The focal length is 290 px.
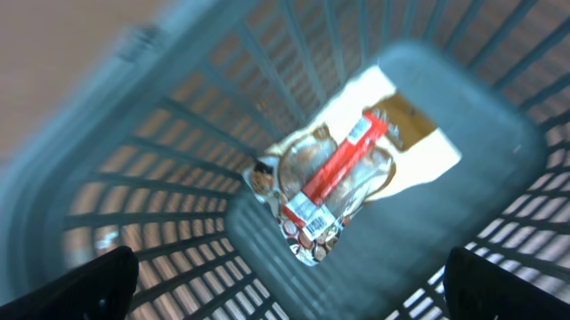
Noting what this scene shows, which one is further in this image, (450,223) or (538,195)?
(450,223)

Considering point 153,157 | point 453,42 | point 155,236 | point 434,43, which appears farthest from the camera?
point 434,43

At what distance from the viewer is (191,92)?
208mm

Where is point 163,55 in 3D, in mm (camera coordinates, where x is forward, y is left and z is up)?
(172, 73, 63)

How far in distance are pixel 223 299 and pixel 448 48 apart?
37.5cm

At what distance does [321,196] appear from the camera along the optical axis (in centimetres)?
33.6

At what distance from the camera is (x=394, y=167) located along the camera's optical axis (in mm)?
337

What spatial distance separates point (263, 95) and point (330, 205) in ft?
0.494

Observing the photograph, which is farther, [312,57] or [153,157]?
[312,57]

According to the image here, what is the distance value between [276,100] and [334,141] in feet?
0.338

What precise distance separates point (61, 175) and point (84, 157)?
0.018 meters

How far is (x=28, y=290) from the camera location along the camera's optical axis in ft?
0.603

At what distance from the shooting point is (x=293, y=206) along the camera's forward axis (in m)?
0.344

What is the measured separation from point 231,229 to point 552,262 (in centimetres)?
31.8

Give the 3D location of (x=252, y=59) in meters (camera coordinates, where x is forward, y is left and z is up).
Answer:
(0.225, 0.026, 0.079)

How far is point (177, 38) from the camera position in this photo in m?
0.171

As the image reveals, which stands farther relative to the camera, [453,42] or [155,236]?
[453,42]

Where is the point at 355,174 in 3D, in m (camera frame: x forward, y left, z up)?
(0.338, -0.081, -0.016)

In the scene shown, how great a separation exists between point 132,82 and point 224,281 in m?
0.227

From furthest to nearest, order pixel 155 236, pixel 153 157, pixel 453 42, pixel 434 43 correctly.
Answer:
pixel 434 43
pixel 453 42
pixel 155 236
pixel 153 157

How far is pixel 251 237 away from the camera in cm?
38.3

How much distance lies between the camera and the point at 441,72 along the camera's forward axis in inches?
14.03

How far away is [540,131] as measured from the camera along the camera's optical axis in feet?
1.017
